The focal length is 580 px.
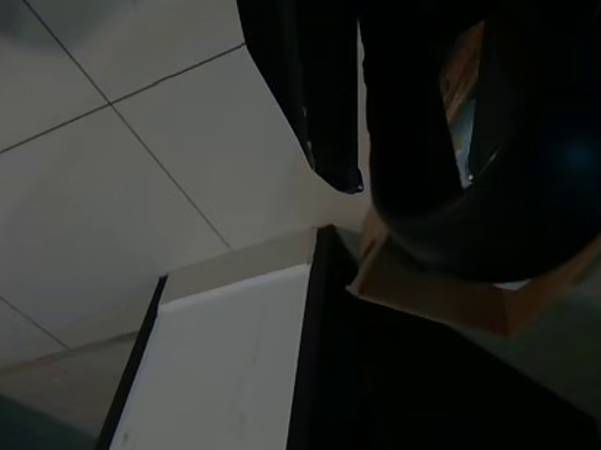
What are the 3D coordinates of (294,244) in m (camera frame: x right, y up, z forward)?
(-0.007, -0.032, 0.901)

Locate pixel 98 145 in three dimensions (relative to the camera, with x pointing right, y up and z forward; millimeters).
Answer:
(-283, 112, 847)

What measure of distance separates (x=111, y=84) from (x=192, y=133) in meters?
0.118

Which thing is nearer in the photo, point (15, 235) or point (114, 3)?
point (114, 3)

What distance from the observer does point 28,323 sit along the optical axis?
3.682ft

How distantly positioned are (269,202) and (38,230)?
384mm

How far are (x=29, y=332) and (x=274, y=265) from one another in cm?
55.8

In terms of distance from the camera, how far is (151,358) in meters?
0.881

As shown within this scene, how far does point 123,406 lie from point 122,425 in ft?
0.104

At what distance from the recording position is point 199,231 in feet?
3.056

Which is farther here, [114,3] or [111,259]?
[111,259]

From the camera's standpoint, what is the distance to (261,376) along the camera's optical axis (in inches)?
29.66

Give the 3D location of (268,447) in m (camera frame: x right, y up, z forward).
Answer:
(-0.037, -0.262, 0.664)

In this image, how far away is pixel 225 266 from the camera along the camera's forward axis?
0.940 meters

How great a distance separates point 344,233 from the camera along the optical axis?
90.2cm

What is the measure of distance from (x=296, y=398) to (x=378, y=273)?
0.213 metres

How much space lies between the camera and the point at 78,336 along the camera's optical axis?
1.136 m

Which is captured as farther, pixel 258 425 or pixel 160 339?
pixel 160 339

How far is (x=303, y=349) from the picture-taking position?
74.4 centimetres

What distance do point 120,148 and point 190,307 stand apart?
0.263 meters

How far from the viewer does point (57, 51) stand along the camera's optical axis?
761 mm
